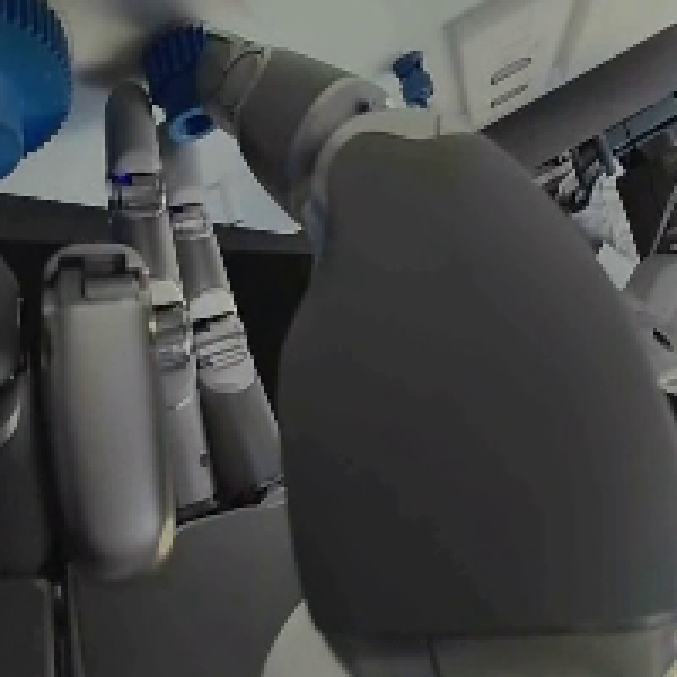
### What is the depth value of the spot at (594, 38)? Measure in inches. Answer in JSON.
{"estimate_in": 8.1}

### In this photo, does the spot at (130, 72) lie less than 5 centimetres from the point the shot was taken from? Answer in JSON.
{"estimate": false}

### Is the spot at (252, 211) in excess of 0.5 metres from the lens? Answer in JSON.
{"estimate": false}

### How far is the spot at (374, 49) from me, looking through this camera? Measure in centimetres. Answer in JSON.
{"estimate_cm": 15.5}

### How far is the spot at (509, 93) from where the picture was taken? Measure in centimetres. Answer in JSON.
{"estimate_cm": 23.8}

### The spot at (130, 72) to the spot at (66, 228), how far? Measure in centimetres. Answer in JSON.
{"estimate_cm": 10.2}

